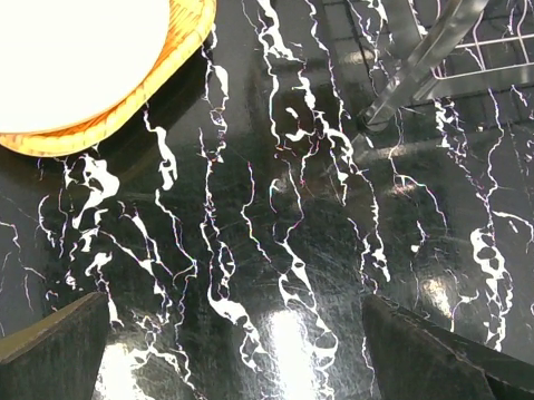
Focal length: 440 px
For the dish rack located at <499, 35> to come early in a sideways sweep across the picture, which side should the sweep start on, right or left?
right

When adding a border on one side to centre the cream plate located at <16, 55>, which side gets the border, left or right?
left

